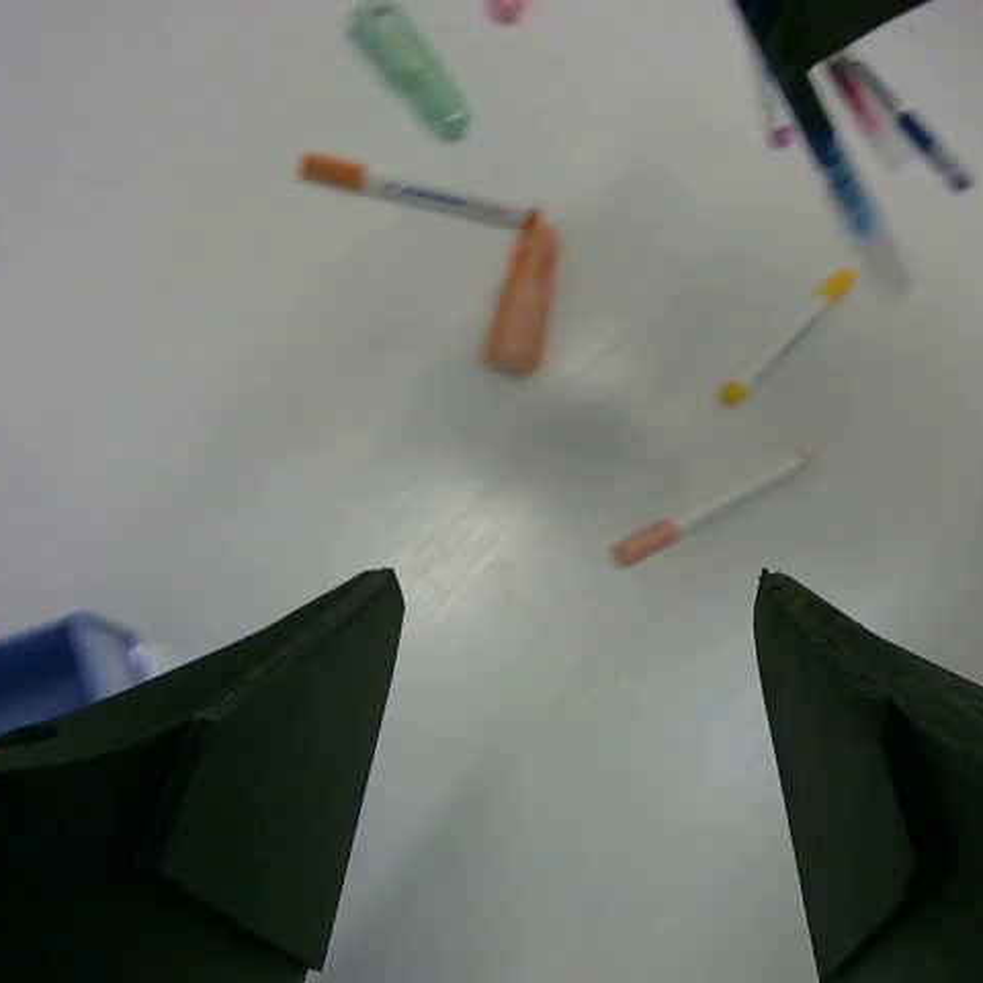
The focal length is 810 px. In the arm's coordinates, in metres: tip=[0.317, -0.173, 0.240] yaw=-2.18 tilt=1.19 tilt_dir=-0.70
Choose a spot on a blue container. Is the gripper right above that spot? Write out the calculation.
Blue container: pixel (39, 674)
Spot straight below the gripper: (470, 686)
Error right in the picture ≈ -0.169 m
Error up in the picture ≈ 0.001 m
Picture right, in the arm's axes = (cos(yaw), sin(yaw)) = (cos(-2.18), sin(-2.18)) = (-0.572, -0.820)
Picture up, in the arm's axes = (-sin(yaw), cos(yaw)) = (0.820, -0.572)
Move = error right * picture right + error up * picture up = -0.169 * (-0.572, -0.820) + 0.001 * (0.820, -0.572) = (0.097, 0.138) m
Target = tip + move = (0.317, -0.173) + (0.097, 0.138) = (0.414, -0.035) m
Length of the move = sqrt(0.097^2 + 0.138^2) = 0.169 m
Lined up (within 0.02 m)? 0.169 >= 0.02, so no
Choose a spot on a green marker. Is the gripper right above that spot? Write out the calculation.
Green marker: pixel (426, 76)
Spot straight below the gripper: (470, 686)
Error right in the picture ≈ -0.039 m
Error up in the picture ≈ 0.318 m
Picture right, in the arm's axes = (cos(yaw), sin(yaw)) = (cos(-2.18), sin(-2.18)) = (-0.572, -0.820)
Picture up, in the arm's axes = (-sin(yaw), cos(yaw)) = (0.820, -0.572)
Move = error right * picture right + error up * picture up = -0.039 * (-0.572, -0.820) + 0.318 * (0.820, -0.572) = (0.283, -0.150) m
Target = tip + move = (0.317, -0.173) + (0.283, -0.150) = (0.600, -0.323) m
Length of the move = sqrt(0.283^2 + (-0.150)^2) = 0.320 m
Lined up (within 0.02 m)? 0.320 >= 0.02, so no
